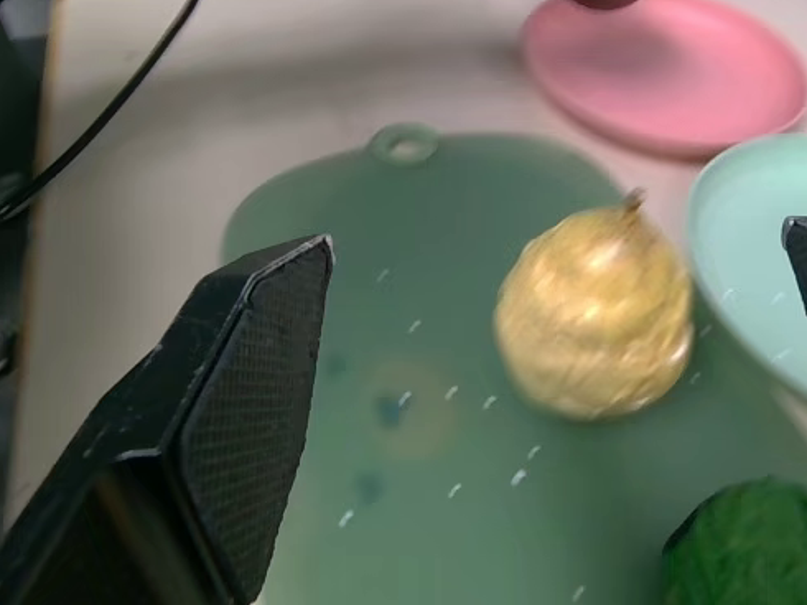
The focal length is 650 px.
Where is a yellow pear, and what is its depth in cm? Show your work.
Location: (593, 304)
Edges: (510, 373), (681, 263)
Apparent span = √((681 - 510)² + (373 - 263)²) = 203 px
Physical span ≈ 7.3 cm
Distance from the camera = focal length · physical span / apparent span = 650 · 7.3 / 203 = 23.4 cm
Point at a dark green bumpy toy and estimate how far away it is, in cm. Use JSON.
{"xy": [758, 546], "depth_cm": 18.4}
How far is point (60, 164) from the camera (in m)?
0.333
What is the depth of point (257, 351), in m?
0.071
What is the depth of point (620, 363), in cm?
22.2
